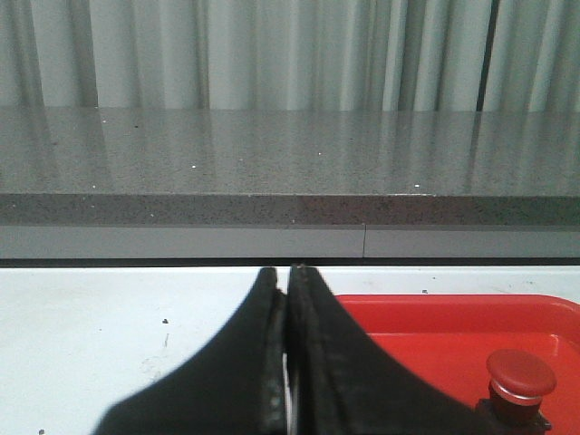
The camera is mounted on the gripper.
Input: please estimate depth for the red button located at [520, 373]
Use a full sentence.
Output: From the lens, the red button located at [520, 373] is about 265 mm away.
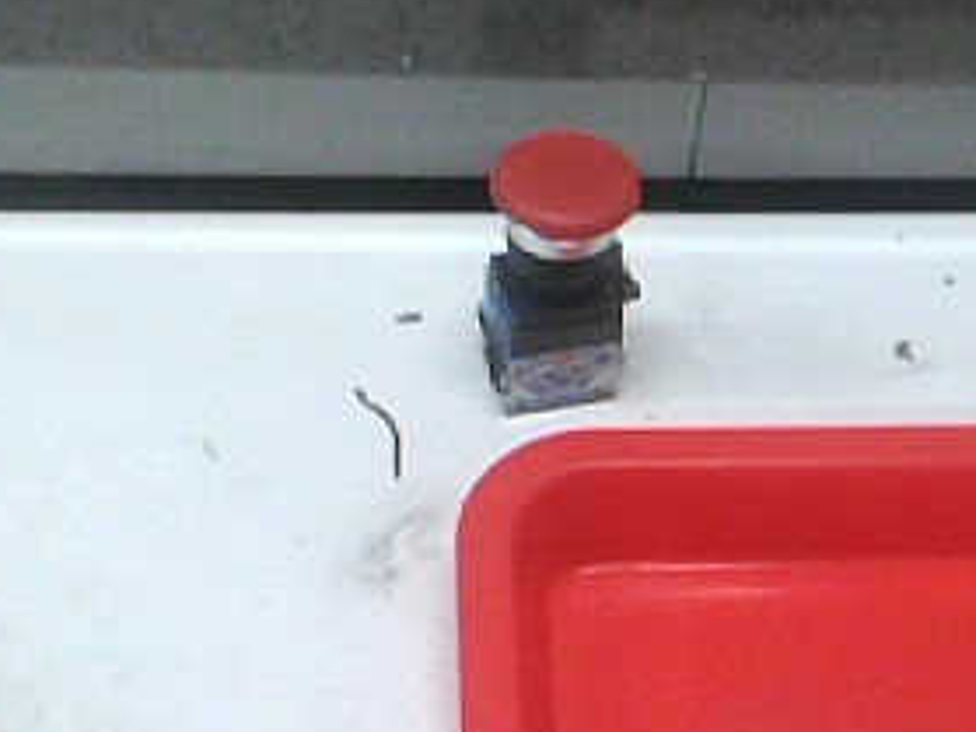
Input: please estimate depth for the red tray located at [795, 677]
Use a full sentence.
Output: From the lens, the red tray located at [795, 677] is about 424 mm away.
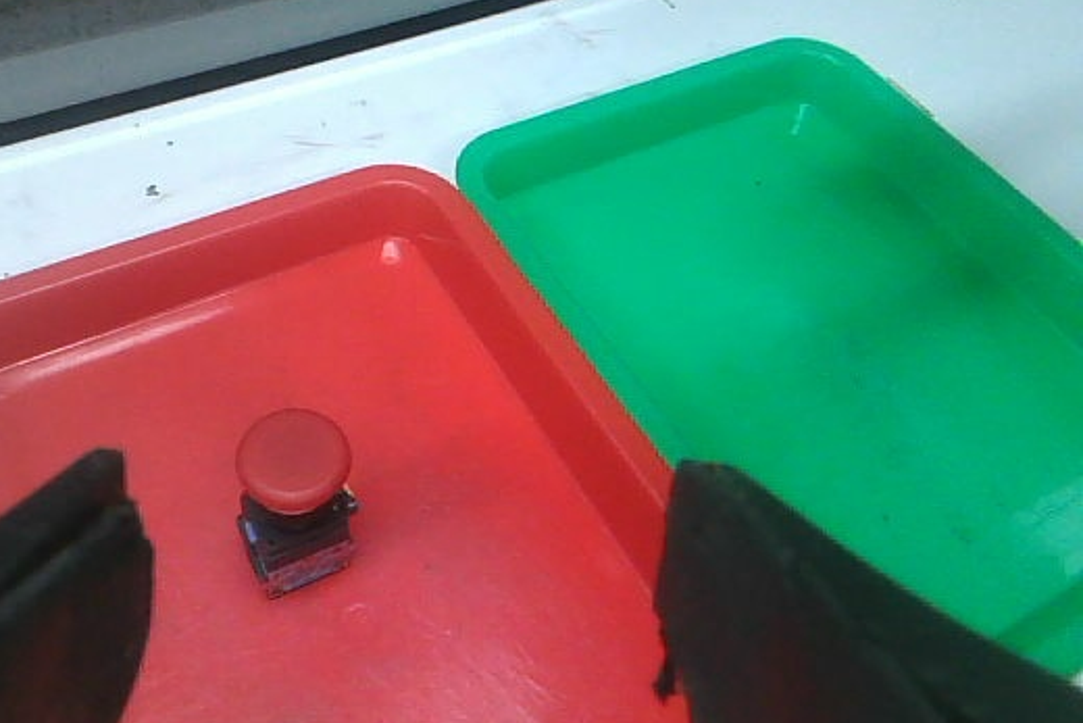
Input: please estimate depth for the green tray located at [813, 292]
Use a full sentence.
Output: From the lens, the green tray located at [813, 292] is about 503 mm away.
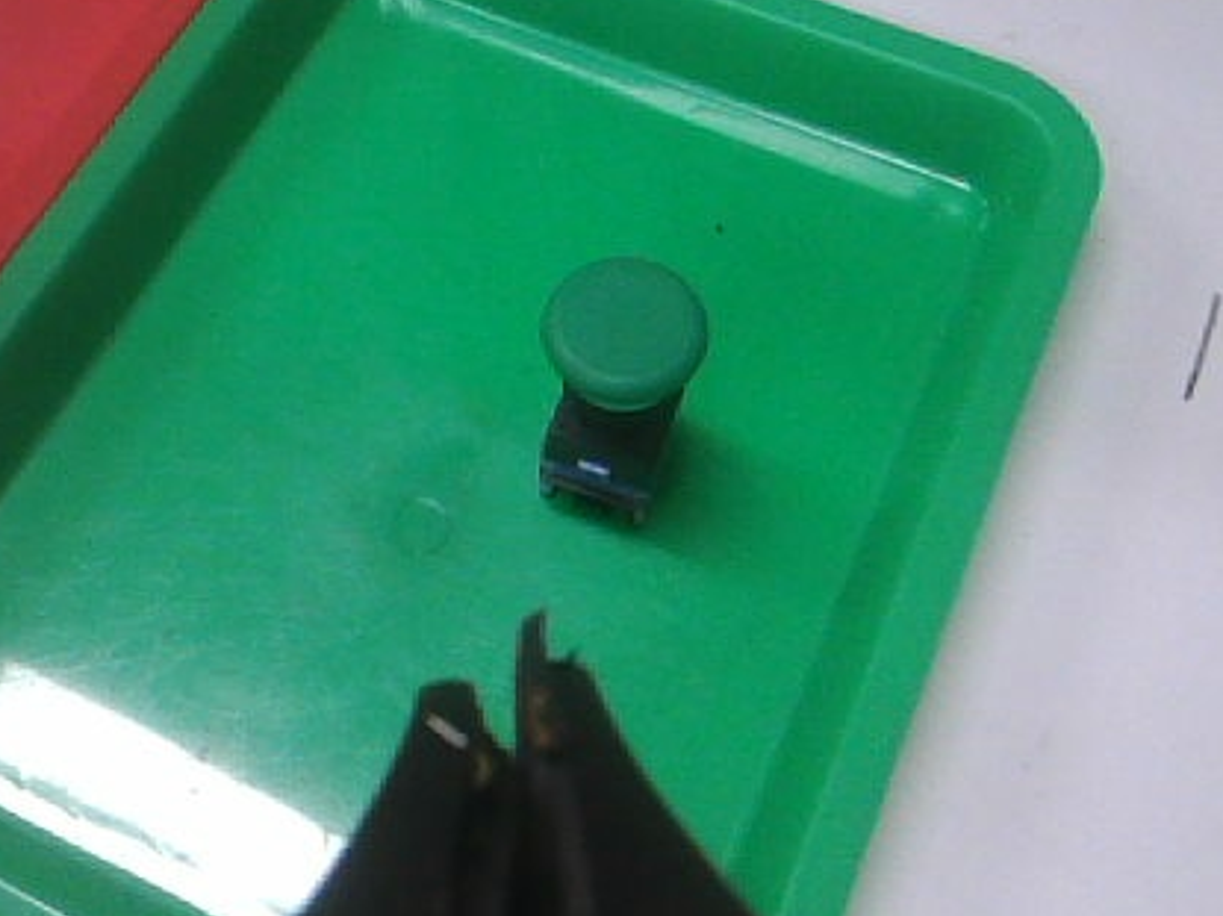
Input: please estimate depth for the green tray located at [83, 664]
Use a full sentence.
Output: From the lens, the green tray located at [83, 664] is about 373 mm away.
